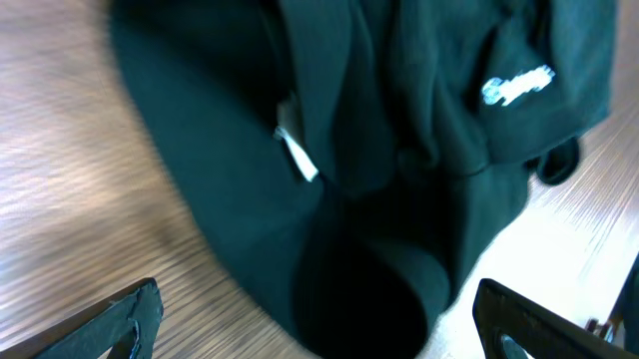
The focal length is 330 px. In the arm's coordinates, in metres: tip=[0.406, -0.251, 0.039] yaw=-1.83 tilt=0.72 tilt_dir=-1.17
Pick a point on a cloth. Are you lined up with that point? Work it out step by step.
Cloth: at (312, 240)
Going straight down, the gripper lands at: (252, 257)
Error right in the image ≈ 0.029 m
Error up in the image ≈ 0.004 m
Image right, in the arm's axes = (cos(yaw), sin(yaw)) = (cos(-1.83), sin(-1.83)) = (-0.256, -0.967)
Image up, in the arm's axes = (-sin(yaw), cos(yaw)) = (0.967, -0.256)
Move = error right * image right + error up * image up = 0.029 * (-0.256, -0.967) + 0.004 * (0.967, -0.256) = (-0.004, -0.029) m
Target = tip + move = (0.406, -0.251) + (-0.004, -0.029) = (0.402, -0.280) m
Distance to move = sqrt((-0.004)^2 + (-0.029)^2) = 0.029 m
Lined up (within 0.02 m)? 0.029 >= 0.02, so no
